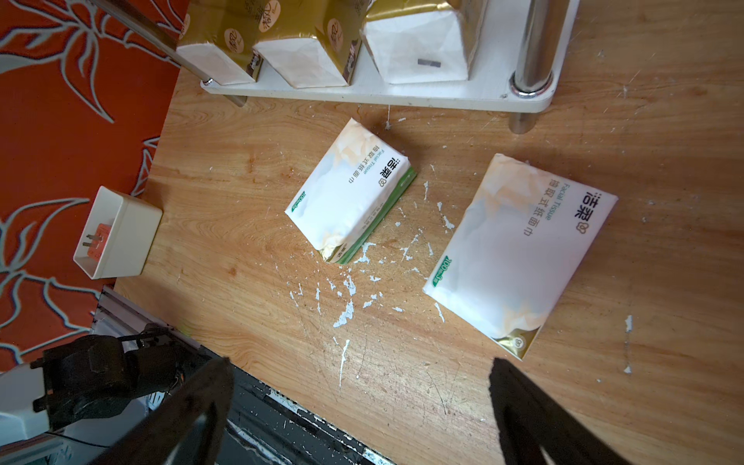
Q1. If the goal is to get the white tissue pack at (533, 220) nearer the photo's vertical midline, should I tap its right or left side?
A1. right

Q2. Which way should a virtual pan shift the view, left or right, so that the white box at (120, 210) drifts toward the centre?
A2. left

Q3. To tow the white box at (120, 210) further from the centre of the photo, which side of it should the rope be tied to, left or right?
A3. left

